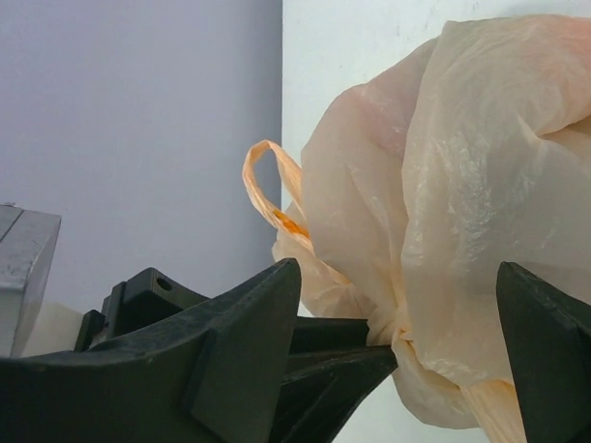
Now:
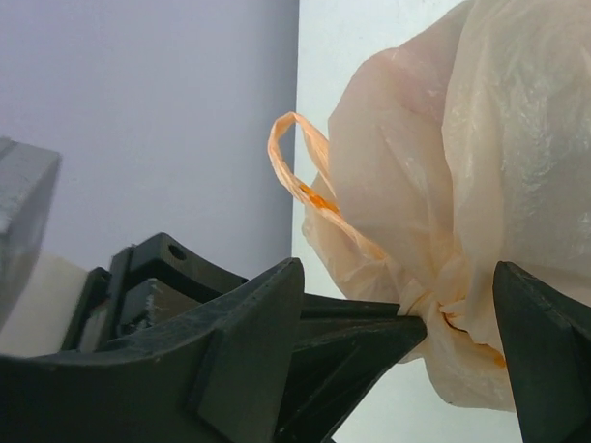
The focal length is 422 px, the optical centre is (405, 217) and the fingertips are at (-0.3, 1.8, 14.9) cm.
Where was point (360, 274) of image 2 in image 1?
[328, 294]
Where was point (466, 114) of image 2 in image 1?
[419, 163]
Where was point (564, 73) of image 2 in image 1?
[501, 134]
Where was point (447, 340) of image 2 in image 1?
[412, 364]
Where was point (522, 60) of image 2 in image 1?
[466, 120]
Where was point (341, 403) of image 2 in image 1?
[322, 434]
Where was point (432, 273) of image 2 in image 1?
[394, 302]
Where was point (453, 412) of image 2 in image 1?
[427, 431]
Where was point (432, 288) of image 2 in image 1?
[395, 316]
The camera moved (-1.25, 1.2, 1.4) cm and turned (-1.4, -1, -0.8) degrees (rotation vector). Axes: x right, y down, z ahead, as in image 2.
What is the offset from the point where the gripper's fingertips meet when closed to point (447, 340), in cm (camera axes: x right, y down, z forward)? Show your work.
Same point in image 1: (412, 364)
Lens distortion: small
With the camera's turn undone = (412, 364) rotated by (1.4, 1, 0.8) degrees = (417, 353)
Shift in x = 417 - 447 = -30 px
Pixels from centre = 417 - 405 = 12 px
Depth = (focal length * move right - pixels from centre * move ahead) / shift = (422 * (-1.25) - 12 * 1.4) / (-30) = (-527.5 - 16.8) / (-30) = -544.3 / (-30) = 18.1 cm
Right of the camera = (x - centre x) * depth / focal length = (447 - 405) * 18.1 / 422 = 1.8 cm
Down from the camera = (y - centre y) * depth / focal length = (340 - 217) * 18.1 / 422 = 5.3 cm
Offset = (right, down, depth) - fingertips = (1.8, 5.3, 18.1) - (-0.3, 1.8, 14.9) = (2.1, 3.5, 3.2) cm
If I closed now, would that point be between the fingertips? no
